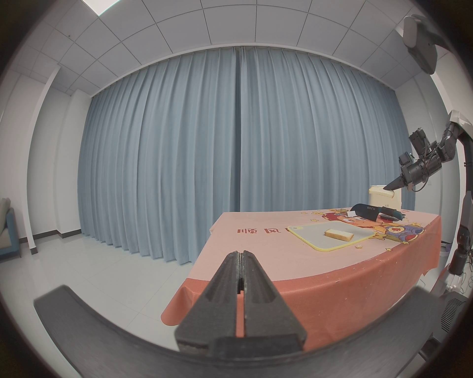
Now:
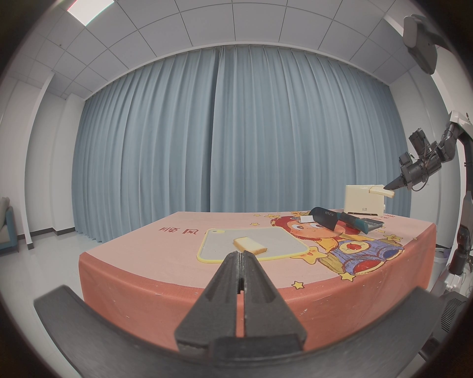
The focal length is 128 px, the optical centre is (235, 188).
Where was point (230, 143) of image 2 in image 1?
[258, 144]
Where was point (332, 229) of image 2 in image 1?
[375, 220]
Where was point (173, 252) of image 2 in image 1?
[290, 250]
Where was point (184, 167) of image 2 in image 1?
[211, 167]
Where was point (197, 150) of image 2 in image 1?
[224, 150]
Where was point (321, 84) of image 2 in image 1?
[337, 89]
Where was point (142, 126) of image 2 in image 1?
[161, 123]
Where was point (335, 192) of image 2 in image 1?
[352, 192]
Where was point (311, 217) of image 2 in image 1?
[354, 212]
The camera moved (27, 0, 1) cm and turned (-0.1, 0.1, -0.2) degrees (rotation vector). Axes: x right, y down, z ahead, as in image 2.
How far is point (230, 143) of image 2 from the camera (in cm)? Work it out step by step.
Same point in image 1: (258, 144)
Lens distortion: small
Corrected for the turn = (258, 144) rotated by (0.1, -0.1, 0.2) degrees = (258, 144)
Parallax in x = 258 − 230 = 28 px
Pixels from centre = 258 − 235 = 23 px
Depth = (focal length × move right − pixels from centre × move ahead) / parallax = (128 × 27 − 23 × 1) / 28 = (3456 − 23) / 28 = 3433 / 28 = 122.6 cm
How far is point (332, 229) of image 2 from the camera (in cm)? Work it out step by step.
Same point in image 1: (375, 220)
Lens distortion: too large to triangulate
Depth ≈ 35.9 cm
